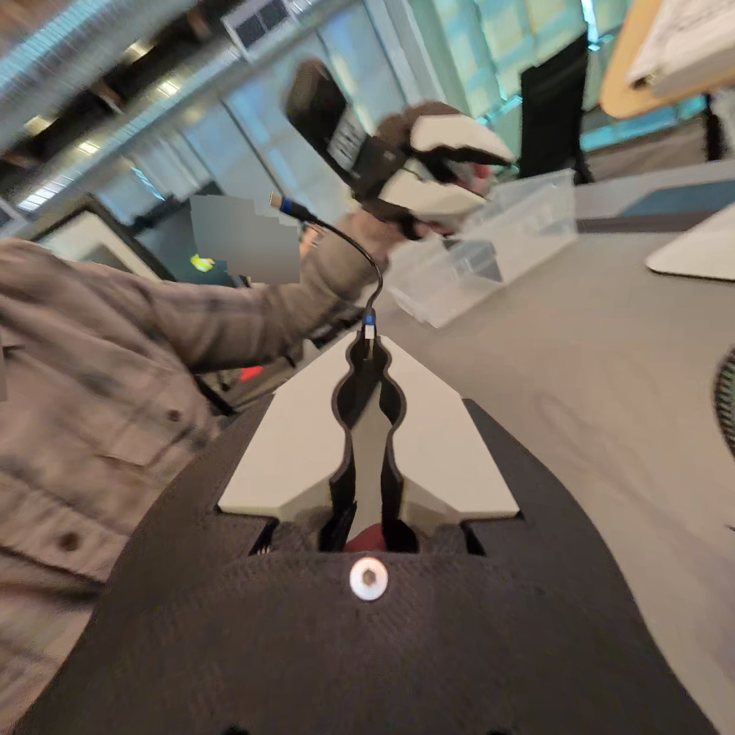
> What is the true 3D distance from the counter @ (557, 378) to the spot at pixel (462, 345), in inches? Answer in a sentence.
A string stretched from the counter @ (557, 378) to the spot at pixel (462, 345) would measure 5.9 inches.
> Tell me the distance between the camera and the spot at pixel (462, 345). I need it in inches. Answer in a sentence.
The distance between the lens and the spot at pixel (462, 345) is 17.2 inches.
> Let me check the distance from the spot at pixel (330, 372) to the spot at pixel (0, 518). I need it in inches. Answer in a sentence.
As the crow flies, the spot at pixel (330, 372) to the spot at pixel (0, 518) is 9.5 inches.
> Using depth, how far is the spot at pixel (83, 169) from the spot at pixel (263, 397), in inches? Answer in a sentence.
Measured point to point, the spot at pixel (83, 169) and the spot at pixel (263, 397) are 205.7 inches apart.
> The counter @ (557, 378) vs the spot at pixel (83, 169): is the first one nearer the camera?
yes
